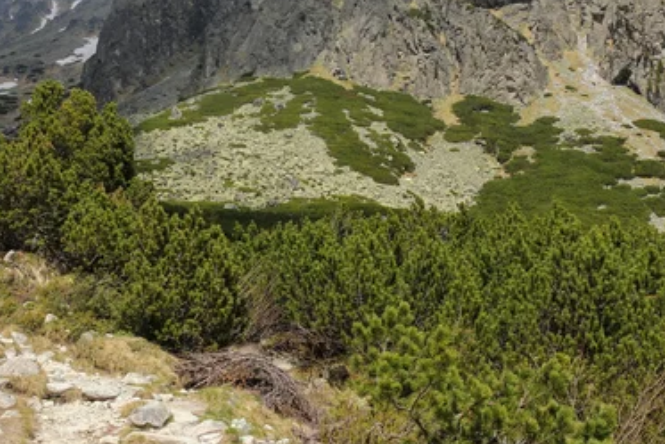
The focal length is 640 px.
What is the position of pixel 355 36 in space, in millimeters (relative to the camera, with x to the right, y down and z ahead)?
(2562, -20912, 70894)

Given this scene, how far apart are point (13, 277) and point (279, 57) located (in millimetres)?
64523

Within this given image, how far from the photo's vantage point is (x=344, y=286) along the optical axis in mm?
12029

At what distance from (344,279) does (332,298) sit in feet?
1.41

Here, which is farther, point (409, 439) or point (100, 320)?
point (100, 320)

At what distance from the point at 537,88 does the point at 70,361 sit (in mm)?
62066

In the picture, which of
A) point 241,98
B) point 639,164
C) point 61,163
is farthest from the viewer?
point 241,98

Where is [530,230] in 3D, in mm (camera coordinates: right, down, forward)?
(4565, 180, 15261)

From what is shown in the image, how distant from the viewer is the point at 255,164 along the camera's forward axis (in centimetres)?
4627

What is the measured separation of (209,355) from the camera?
10.9 metres

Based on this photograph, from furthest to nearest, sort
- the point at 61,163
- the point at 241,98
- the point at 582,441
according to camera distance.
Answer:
the point at 241,98 → the point at 61,163 → the point at 582,441

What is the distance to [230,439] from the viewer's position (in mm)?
8185

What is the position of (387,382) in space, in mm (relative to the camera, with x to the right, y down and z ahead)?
(463, 1370, 5632)

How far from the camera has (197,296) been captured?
38.0 feet

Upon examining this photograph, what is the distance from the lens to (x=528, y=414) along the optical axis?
206 inches

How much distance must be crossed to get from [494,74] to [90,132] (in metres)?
53.8

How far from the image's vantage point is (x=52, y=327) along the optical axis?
11785 millimetres

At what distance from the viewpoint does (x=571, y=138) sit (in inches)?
2188

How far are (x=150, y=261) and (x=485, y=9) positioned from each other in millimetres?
69609

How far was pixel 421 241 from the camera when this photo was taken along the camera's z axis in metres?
13.1

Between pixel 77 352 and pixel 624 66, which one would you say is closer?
pixel 77 352

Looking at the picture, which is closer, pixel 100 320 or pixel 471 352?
pixel 471 352

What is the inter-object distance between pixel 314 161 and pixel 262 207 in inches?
368
